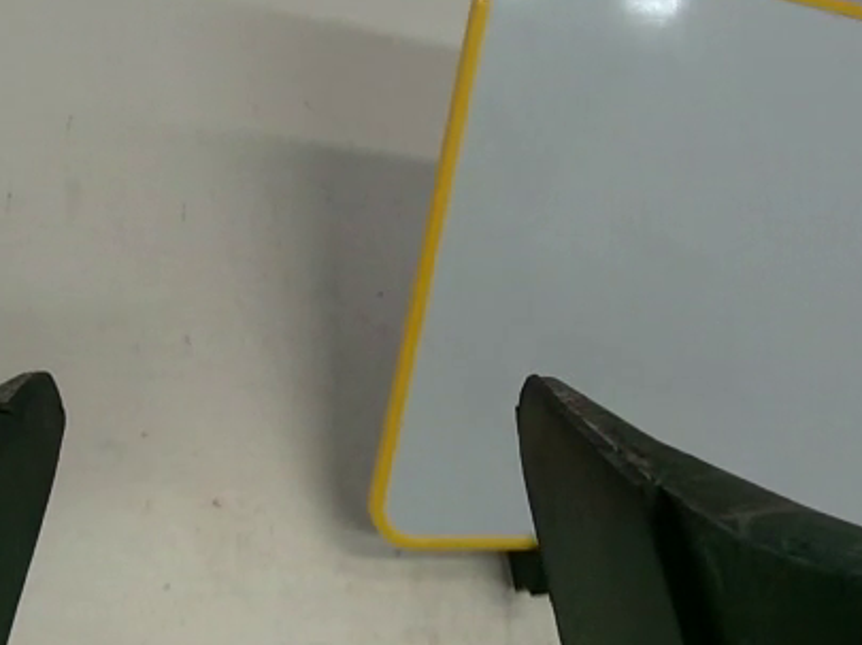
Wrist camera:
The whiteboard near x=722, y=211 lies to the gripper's right.
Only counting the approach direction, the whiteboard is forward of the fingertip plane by 20 centimetres.
